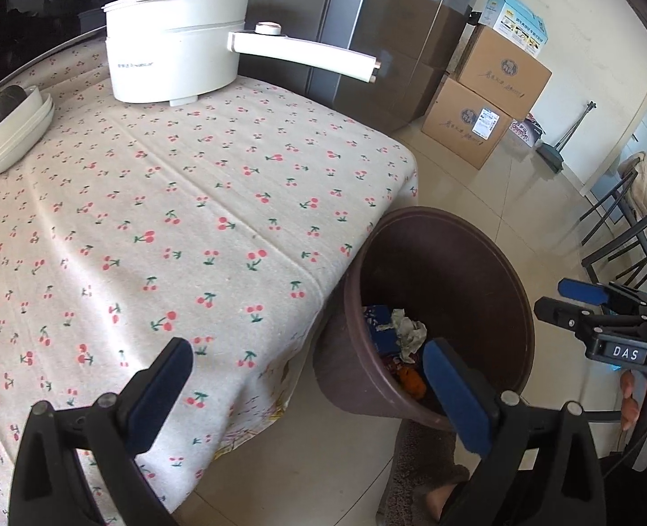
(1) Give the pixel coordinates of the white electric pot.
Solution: <176, 44>
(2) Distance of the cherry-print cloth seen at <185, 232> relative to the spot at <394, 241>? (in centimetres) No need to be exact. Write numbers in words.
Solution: twenty-four centimetres
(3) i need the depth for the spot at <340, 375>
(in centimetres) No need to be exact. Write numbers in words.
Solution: thirty-four centimetres
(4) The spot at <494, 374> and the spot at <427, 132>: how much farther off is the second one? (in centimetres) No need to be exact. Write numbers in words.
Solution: seventy-seven centimetres
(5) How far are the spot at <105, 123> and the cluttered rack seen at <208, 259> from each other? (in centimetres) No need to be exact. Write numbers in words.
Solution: not in view
